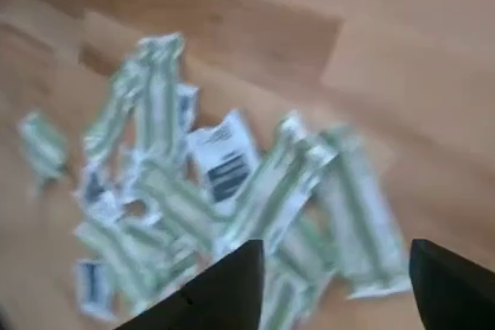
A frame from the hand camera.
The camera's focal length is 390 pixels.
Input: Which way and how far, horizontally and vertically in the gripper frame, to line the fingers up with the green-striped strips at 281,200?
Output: Left 0.9 inches and down 0.8 inches.
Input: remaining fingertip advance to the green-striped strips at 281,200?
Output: 3.6 inches.
